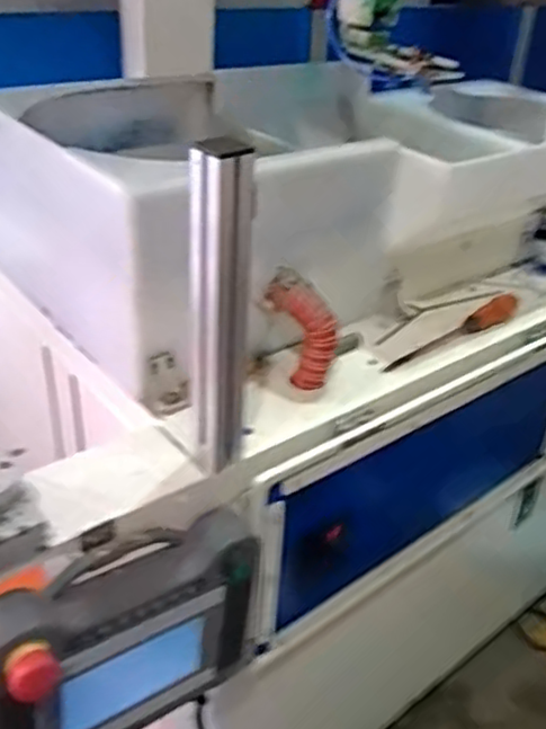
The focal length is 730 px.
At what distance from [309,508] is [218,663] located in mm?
199

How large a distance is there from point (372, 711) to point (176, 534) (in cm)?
88.0

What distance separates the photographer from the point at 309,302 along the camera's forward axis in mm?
891

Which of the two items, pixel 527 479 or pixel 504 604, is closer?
pixel 527 479

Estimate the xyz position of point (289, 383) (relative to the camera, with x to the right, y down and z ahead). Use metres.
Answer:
(0.022, 0.024, 0.950)

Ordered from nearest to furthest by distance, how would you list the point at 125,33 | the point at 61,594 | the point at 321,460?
the point at 61,594 → the point at 321,460 → the point at 125,33

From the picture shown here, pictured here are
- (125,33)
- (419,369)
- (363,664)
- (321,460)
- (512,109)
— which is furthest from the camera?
(512,109)

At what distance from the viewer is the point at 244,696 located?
1.047 m

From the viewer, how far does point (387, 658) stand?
1.469 meters

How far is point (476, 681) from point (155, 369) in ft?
3.921

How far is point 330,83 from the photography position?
1.482m

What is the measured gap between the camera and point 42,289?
3.950ft

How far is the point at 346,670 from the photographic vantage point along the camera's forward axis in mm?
1439

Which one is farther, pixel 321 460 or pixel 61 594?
pixel 321 460

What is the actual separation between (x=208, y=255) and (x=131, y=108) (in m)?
0.634

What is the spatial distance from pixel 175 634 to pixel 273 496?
0.572 feet

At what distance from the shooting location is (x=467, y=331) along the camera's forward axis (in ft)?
3.420

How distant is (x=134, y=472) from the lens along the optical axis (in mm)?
780

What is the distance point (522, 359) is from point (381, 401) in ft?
0.916

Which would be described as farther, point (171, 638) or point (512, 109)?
point (512, 109)

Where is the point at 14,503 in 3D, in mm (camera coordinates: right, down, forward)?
(-232, 124, 678)

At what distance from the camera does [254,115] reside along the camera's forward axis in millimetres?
1425

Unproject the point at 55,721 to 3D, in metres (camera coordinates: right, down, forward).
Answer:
(-0.204, 0.337, 0.719)
